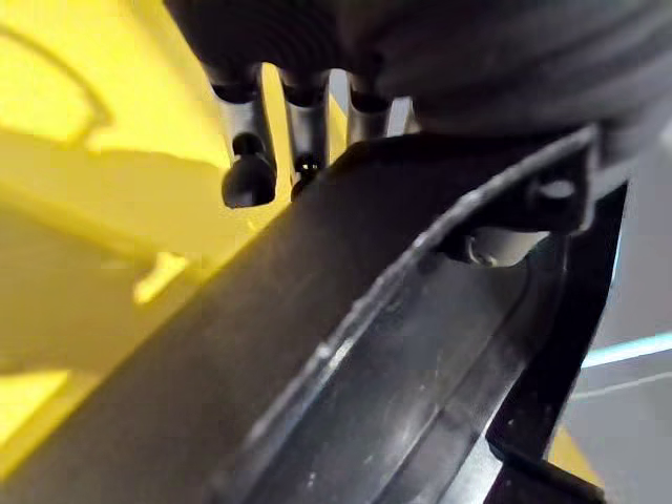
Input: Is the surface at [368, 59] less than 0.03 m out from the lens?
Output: nope
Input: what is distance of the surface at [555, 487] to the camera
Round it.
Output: approximately 0.14 m
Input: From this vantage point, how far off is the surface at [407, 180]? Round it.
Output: approximately 0.06 m
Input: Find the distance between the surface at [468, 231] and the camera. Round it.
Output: approximately 0.09 m
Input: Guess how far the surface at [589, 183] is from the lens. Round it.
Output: approximately 0.06 m
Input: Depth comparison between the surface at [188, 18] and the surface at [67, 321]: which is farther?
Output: the surface at [67, 321]
